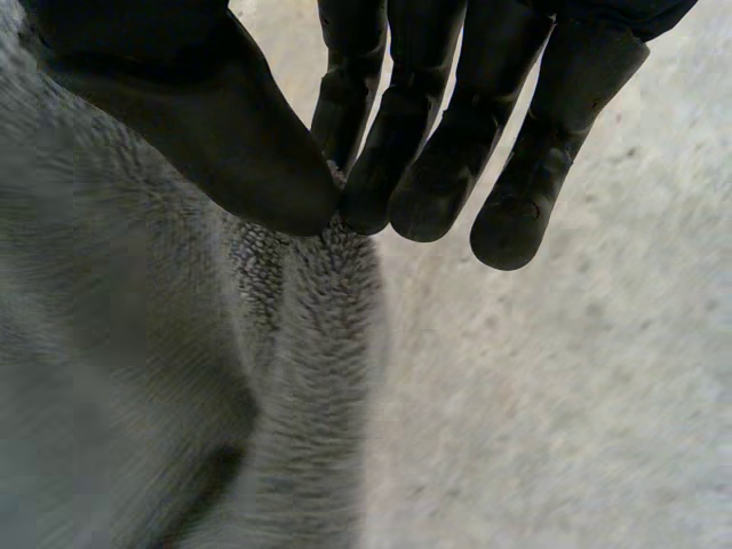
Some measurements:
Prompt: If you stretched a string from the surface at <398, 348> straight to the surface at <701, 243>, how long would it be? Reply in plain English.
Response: Around 328 millimeters.

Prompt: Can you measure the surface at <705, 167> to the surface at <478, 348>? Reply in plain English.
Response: Best guess: 289 millimeters.

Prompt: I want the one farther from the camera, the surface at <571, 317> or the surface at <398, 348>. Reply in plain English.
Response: Farther: the surface at <398, 348>

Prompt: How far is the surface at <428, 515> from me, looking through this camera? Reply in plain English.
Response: It's roughly 487 millimeters from the lens.

